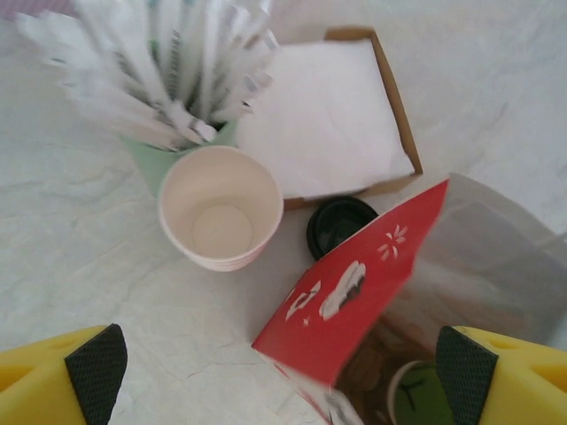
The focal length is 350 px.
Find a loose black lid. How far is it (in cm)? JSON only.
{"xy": [340, 226], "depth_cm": 40.0}
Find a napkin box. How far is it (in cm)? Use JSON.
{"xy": [328, 106], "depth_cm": 42.2}
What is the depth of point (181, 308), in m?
0.373
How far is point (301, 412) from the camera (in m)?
0.362
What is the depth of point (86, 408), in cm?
7.7
